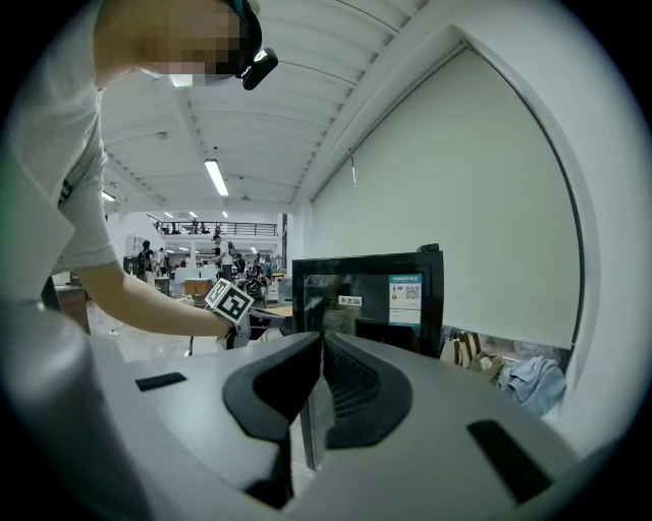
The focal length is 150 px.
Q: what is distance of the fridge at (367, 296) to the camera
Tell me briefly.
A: About 1.1 feet from the camera.
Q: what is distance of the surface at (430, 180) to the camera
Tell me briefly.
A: About 2.9 feet from the camera.
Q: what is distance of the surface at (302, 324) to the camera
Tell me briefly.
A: About 1.4 feet from the camera.
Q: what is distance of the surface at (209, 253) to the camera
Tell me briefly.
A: About 14.5 feet from the camera.
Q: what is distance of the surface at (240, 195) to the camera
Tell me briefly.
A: About 10.8 feet from the camera.
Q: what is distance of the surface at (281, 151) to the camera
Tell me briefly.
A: About 6.8 feet from the camera.
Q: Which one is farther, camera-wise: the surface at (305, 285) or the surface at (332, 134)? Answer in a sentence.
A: The more distant is the surface at (332, 134).
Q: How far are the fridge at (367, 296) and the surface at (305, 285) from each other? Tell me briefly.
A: Around 0.6 feet.
